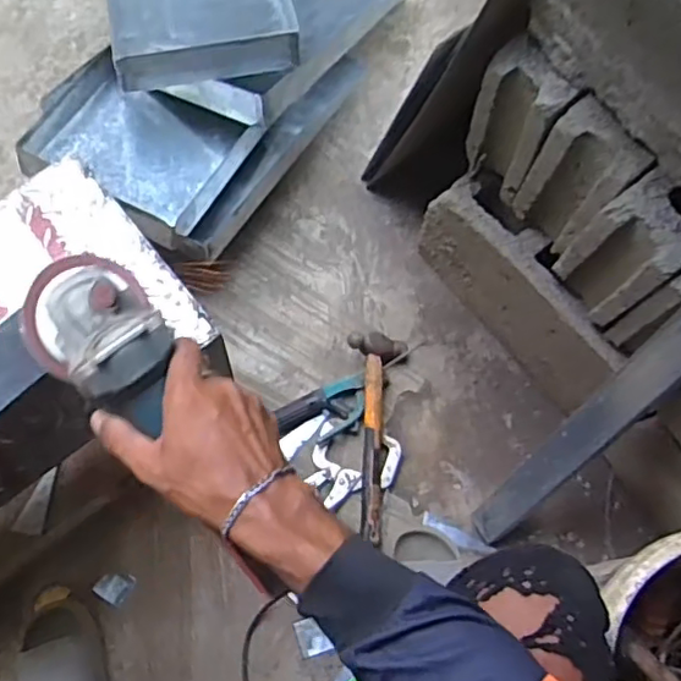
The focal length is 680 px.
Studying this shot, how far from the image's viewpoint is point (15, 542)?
0.95 metres

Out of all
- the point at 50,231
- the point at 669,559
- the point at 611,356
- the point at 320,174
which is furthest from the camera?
the point at 320,174

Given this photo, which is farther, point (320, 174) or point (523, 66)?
point (320, 174)

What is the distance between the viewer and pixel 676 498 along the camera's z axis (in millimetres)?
951

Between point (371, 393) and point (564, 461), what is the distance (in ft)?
0.96

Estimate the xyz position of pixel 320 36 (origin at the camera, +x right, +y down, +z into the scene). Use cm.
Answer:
(-4.1, -46.5, 117.3)

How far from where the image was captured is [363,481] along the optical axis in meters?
0.99

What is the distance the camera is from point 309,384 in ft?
3.57

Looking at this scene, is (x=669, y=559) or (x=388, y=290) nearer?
(x=669, y=559)

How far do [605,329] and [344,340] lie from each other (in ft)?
1.23

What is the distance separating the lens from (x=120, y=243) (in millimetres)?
800

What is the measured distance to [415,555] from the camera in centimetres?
96.8

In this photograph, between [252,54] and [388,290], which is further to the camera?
[388,290]

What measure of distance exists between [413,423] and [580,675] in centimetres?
65.6

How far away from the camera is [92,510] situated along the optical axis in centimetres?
96.3

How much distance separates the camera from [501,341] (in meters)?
1.11

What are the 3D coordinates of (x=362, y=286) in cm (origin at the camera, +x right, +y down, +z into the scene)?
(2.9, -7.7, 115.2)

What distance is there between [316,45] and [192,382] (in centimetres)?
86.9

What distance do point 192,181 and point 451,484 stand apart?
605mm

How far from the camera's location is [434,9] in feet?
4.44

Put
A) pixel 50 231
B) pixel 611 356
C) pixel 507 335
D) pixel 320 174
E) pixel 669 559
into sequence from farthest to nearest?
pixel 320 174
pixel 507 335
pixel 611 356
pixel 50 231
pixel 669 559

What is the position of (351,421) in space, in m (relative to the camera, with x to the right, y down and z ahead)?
(0.013, 0.130, 1.046)

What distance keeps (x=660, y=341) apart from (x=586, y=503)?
0.38 metres
